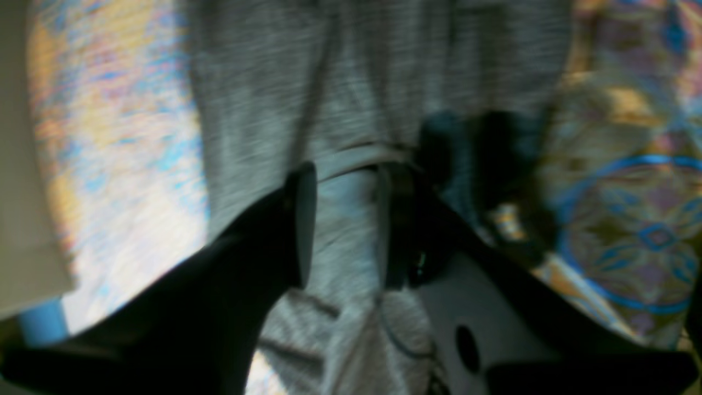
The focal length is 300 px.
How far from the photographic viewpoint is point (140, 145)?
331 mm

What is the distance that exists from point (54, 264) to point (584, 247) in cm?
73.4

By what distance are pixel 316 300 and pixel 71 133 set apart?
423 mm

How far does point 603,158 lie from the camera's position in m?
0.156

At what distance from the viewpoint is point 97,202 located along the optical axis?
0.406m

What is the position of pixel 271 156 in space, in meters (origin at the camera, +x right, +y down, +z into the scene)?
(-0.071, -0.037, 0.249)

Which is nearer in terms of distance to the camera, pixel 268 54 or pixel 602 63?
pixel 602 63

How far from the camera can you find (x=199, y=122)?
11.02 inches

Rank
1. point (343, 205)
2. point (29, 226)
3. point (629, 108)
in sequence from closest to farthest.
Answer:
1. point (629, 108)
2. point (343, 205)
3. point (29, 226)

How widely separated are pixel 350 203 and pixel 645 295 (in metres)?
0.179

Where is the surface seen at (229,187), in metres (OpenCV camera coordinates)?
(-0.120, -0.012, 0.281)

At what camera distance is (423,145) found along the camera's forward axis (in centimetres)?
19.4

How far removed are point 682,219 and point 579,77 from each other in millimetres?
87

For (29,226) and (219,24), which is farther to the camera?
(29,226)

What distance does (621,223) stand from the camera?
157 millimetres

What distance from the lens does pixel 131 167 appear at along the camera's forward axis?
0.348 meters

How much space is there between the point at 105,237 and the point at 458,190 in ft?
1.599

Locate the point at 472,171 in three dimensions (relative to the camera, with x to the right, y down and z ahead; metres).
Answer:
(0.069, -0.018, 0.178)

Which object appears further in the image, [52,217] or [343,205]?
[52,217]

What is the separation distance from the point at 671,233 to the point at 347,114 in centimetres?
19.4

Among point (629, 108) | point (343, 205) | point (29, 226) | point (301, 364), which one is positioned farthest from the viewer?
point (29, 226)

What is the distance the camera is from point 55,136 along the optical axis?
42.9 centimetres

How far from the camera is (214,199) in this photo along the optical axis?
11.61 inches
